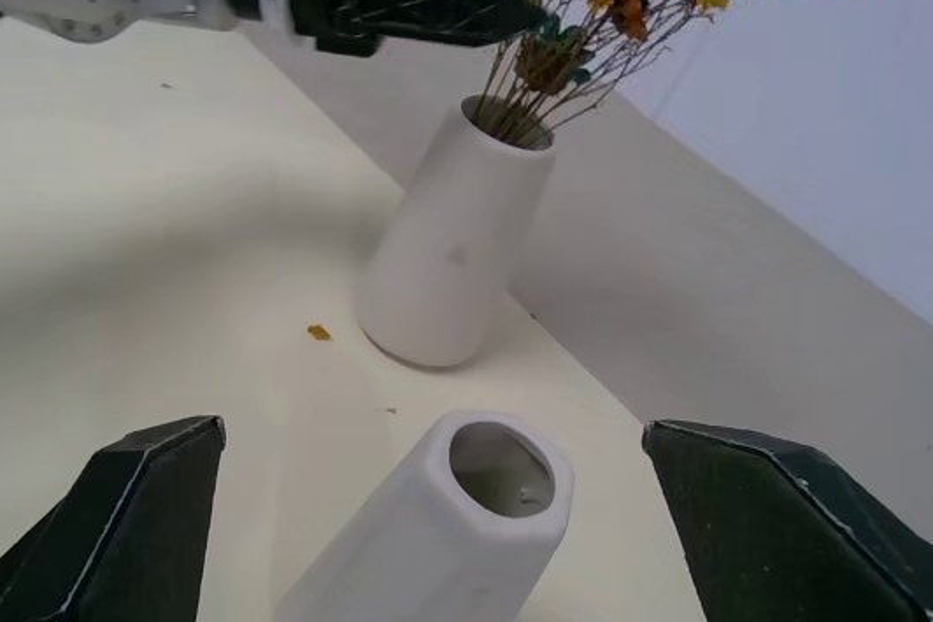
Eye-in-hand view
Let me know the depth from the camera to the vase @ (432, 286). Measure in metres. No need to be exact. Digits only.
0.37
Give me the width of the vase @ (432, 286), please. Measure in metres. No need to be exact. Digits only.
0.07
